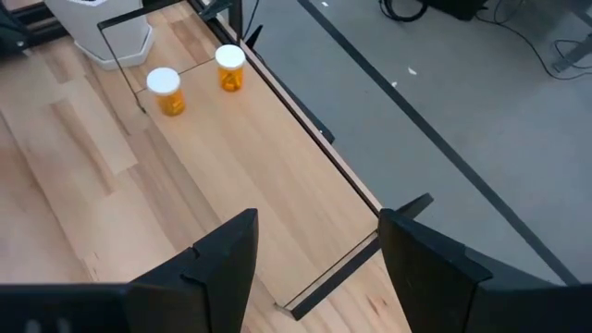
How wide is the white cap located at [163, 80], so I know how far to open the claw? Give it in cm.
The white cap located at [163, 80]: about 4.6 cm.
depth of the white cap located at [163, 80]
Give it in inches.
About 16.9 in.
